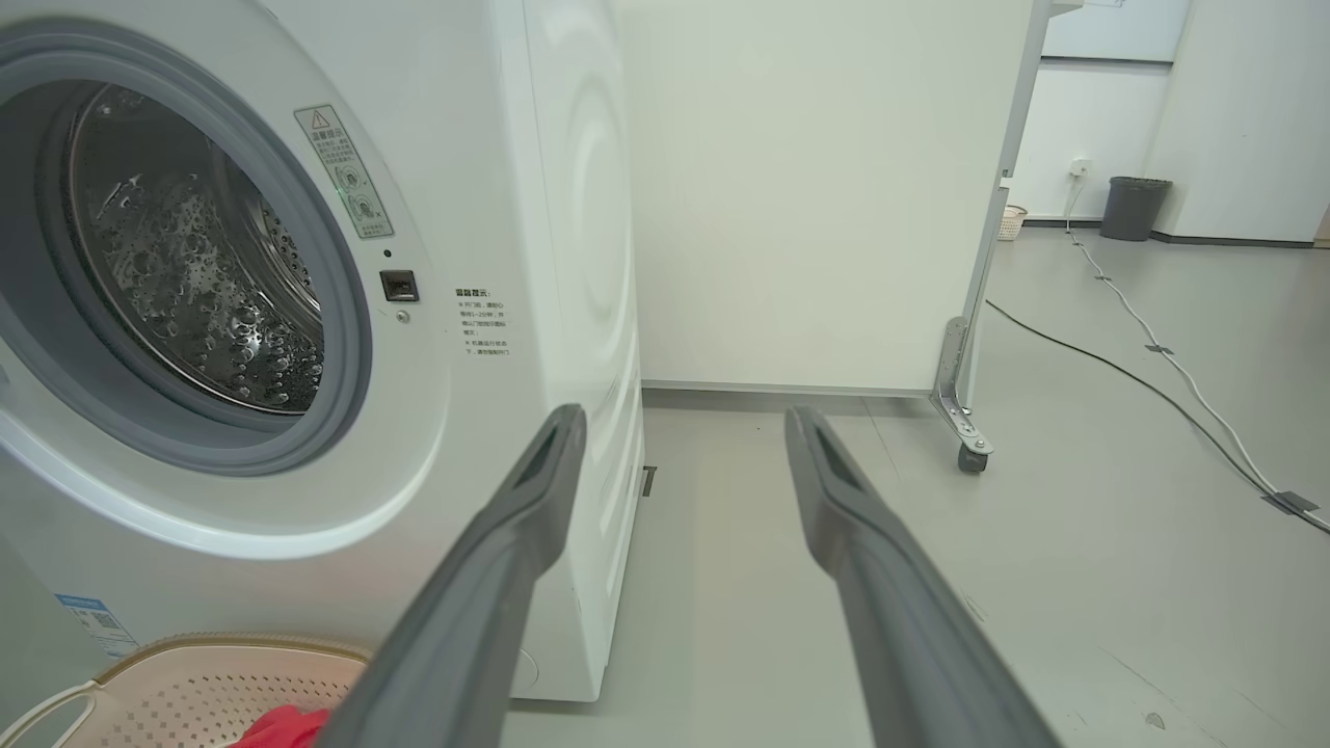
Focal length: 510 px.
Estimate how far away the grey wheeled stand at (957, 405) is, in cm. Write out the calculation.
Real size ≈ 25.3 cm
Edge pixels: (945, 336), (970, 472)
Apparent size = sqrt((970 - 945)^2 + (472 - 336)^2) = 138 px
Depth = focal length * real size / apparent size = 510 * 25.3 / 138 = 93.5 cm
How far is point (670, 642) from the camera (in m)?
0.603
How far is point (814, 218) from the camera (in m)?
0.859
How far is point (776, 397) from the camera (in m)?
1.135
